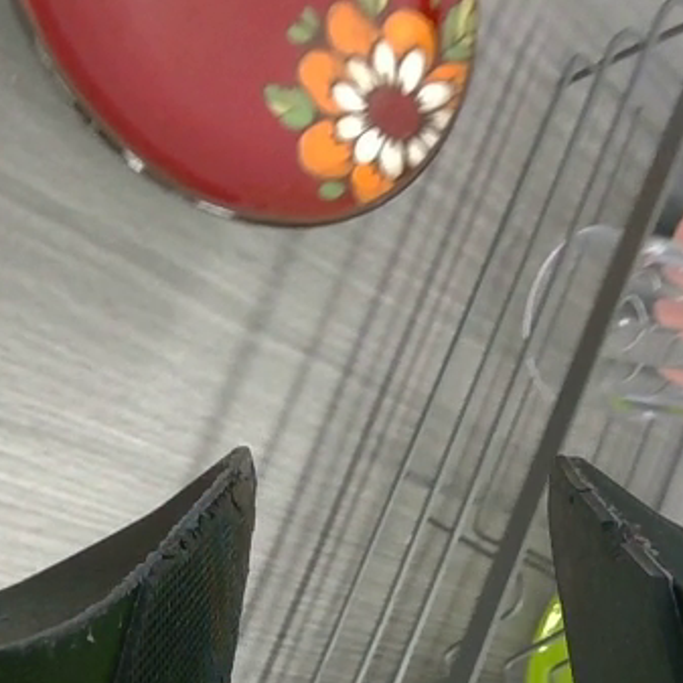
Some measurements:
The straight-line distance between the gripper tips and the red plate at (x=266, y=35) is 16.6cm.
